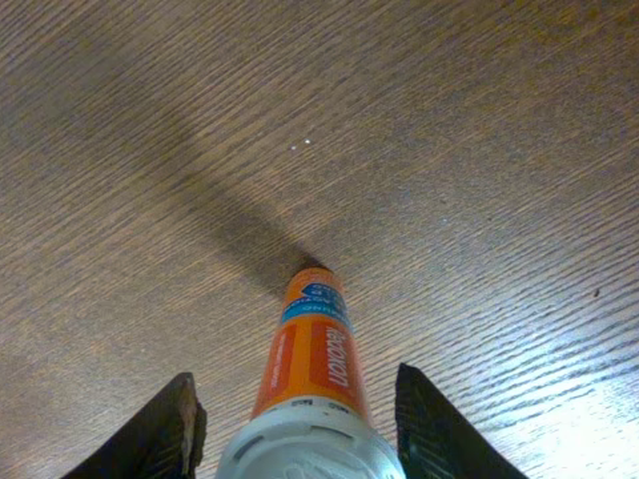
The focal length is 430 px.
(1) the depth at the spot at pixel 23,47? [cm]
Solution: 19.0 centimetres
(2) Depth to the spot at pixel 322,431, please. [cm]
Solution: 7.3 centimetres
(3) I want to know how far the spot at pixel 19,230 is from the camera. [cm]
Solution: 20.3 centimetres
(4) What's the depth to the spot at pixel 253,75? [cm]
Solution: 19.3 centimetres
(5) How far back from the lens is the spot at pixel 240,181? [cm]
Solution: 20.0 centimetres
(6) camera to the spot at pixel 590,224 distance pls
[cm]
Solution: 20.4 centimetres
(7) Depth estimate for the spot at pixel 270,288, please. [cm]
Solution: 20.8 centimetres
